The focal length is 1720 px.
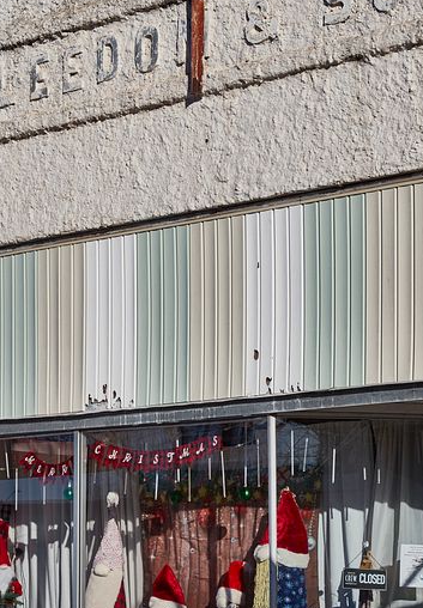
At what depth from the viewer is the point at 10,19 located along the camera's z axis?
1433 centimetres

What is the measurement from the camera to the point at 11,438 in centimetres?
1408

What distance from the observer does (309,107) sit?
39.5 ft

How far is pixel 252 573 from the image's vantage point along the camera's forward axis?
12456mm

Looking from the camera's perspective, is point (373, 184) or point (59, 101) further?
point (59, 101)

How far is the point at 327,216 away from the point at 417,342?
47.9 inches

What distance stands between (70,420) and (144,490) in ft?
2.72

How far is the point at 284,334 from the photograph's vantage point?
12.1 meters

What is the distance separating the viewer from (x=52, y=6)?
14023mm

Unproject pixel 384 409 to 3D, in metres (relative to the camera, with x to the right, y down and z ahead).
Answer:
(1.20, 0.74, 11.91)

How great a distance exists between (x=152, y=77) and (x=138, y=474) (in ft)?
10.0

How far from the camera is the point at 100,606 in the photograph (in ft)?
43.8

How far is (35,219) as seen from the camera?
13.9 metres

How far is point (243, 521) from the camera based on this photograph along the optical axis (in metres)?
12.6

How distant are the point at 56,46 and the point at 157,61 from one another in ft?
3.98

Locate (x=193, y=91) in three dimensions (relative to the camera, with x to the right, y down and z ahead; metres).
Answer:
(-0.13, -1.58, 12.77)

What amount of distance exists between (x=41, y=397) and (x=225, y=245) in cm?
224

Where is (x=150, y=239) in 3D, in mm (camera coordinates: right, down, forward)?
(-465, -488, 13076)

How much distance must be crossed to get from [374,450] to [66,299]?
113 inches

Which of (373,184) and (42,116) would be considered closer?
(373,184)
